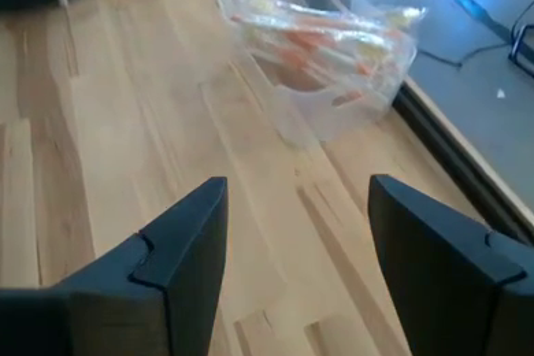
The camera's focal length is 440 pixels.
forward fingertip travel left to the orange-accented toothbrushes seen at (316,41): 12.6 inches
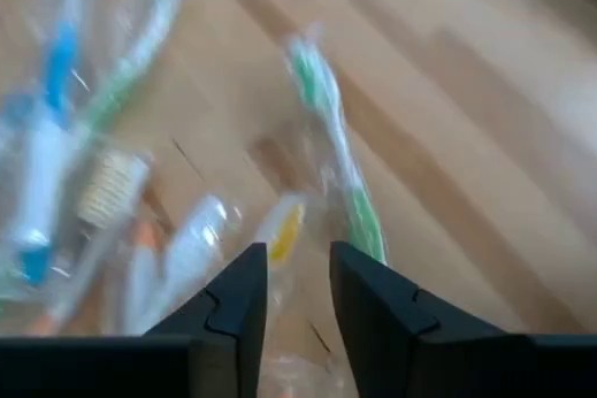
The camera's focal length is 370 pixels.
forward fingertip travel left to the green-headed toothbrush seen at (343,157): 2.3 inches
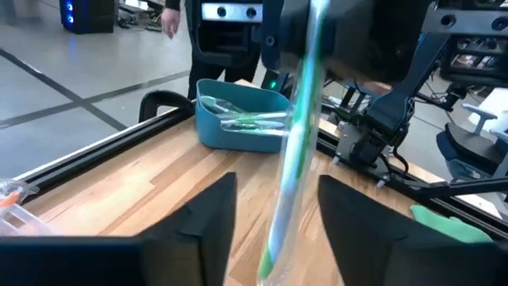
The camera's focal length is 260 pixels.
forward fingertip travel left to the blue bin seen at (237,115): 15.8 inches
